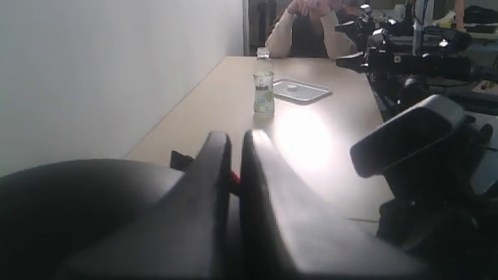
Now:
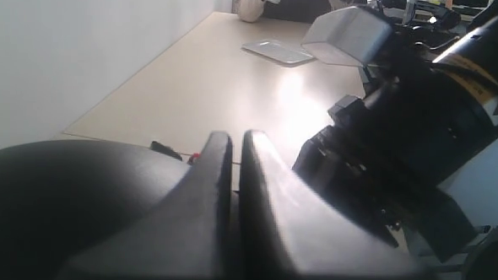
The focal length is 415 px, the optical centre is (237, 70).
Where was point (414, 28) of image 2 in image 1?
[424, 56]
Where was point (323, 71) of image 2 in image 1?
[340, 105]
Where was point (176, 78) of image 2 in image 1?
[195, 127]
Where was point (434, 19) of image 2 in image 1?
[445, 42]
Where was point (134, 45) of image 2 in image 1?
[152, 98]
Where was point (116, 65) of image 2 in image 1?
[136, 120]
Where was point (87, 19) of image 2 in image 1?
[105, 81]
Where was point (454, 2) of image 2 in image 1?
[465, 21]
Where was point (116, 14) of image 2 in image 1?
[132, 72]
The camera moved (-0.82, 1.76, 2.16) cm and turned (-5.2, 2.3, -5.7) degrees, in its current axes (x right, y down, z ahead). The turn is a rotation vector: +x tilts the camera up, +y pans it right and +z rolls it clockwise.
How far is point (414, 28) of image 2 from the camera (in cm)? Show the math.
Match in image 1: (424, 56)
Lens distortion: small
Corrected for the turn = (424, 56) rotated by (5.2, -2.3, 5.7) degrees = (408, 36)
Disparity in y = 36 − 28 = 8 px, too small to triangulate
Depth ≈ 106.3 cm
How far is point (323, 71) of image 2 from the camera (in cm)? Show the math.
Match in image 1: (340, 105)
Lens distortion: small
Corrected for the turn = (340, 105) rotated by (5.2, -2.3, 5.7) degrees = (320, 76)
Disparity in y = 76 − 71 = 5 px, too small to triangulate
Depth ≈ 136.6 cm
